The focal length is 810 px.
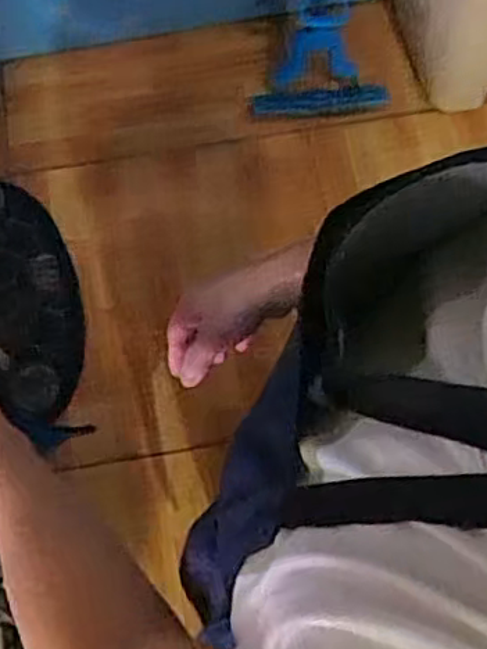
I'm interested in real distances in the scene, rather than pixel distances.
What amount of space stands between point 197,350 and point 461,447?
1.394 ft

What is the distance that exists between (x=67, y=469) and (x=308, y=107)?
0.842m

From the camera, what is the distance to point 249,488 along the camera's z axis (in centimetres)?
30.9

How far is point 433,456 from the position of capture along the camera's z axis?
9.10 inches

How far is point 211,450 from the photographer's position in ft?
4.577

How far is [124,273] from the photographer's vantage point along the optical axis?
1517 mm

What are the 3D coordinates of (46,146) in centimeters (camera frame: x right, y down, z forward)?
(-39.8, -35.9, 159.7)

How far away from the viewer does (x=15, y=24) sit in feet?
5.093

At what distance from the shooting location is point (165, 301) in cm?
151.7

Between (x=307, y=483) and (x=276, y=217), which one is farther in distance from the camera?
(x=276, y=217)

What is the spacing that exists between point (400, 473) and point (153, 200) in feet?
4.503

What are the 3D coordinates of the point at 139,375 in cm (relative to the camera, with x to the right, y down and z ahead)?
(-18.6, 9.0, 144.4)

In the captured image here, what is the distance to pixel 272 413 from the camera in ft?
1.039

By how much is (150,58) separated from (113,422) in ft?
2.504

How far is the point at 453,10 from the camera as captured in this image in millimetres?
1322

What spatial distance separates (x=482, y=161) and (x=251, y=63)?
1.385 metres

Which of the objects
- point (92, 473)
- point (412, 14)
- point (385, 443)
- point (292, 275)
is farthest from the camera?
point (412, 14)

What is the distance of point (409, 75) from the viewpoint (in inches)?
62.95

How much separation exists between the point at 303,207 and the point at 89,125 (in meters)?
0.465

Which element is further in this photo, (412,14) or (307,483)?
(412,14)

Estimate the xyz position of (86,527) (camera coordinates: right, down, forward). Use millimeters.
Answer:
(-91, 118, 475)

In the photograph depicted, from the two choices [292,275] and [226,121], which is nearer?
[292,275]

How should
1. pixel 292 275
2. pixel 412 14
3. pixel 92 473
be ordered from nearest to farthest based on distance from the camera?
1. pixel 292 275
2. pixel 92 473
3. pixel 412 14
